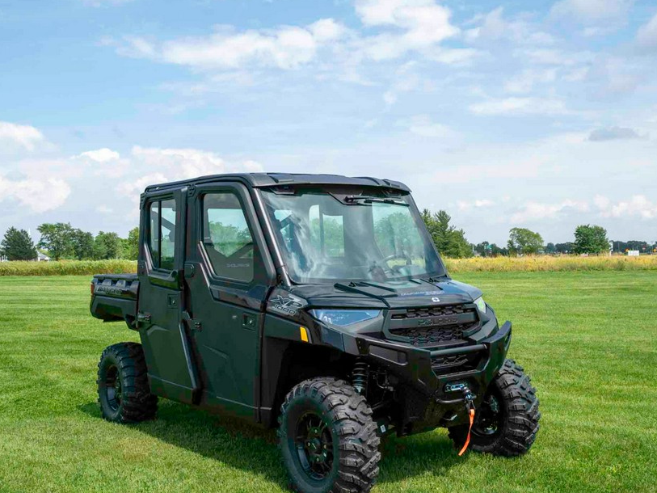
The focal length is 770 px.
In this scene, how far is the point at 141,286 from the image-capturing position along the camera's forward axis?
764cm

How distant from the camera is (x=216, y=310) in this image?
6458mm

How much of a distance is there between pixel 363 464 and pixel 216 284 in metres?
2.09

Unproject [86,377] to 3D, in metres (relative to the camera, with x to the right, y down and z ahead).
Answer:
(-3.54, 1.91, 11.24)

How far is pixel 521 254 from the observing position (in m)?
56.0

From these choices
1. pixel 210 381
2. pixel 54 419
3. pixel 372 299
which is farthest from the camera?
pixel 54 419

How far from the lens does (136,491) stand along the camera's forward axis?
18.7 ft

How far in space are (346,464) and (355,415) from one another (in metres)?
0.33

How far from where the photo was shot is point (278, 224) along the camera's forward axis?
610cm

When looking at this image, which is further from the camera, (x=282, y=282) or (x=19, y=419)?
(x=19, y=419)

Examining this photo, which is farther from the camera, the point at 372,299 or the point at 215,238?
the point at 215,238

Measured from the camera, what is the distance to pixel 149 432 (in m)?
7.54

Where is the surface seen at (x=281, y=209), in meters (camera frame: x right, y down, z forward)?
(-0.37, -0.29, 6.17)

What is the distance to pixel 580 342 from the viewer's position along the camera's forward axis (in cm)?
1453

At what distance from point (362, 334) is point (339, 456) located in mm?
849

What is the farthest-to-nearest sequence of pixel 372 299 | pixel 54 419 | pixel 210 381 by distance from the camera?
pixel 54 419 > pixel 210 381 > pixel 372 299

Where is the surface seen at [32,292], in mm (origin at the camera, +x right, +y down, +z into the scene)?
(-12625, 1984, 32772)

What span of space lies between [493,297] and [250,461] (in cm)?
2124

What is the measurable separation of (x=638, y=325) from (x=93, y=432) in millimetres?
13501

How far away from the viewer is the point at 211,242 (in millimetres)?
6695

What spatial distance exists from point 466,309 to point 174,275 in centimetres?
265

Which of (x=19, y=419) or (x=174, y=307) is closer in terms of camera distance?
(x=174, y=307)

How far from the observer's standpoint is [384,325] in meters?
5.47
